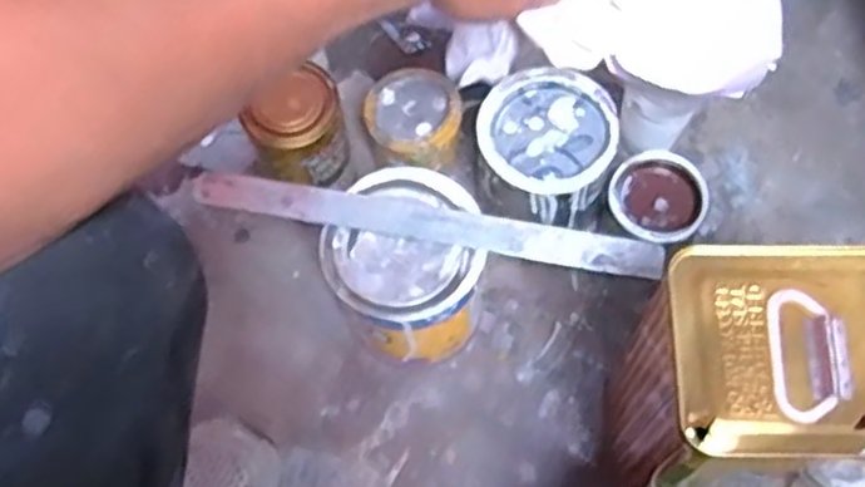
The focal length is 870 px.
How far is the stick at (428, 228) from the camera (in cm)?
57.0
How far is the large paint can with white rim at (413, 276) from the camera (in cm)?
62.8
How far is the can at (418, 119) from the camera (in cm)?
71.3
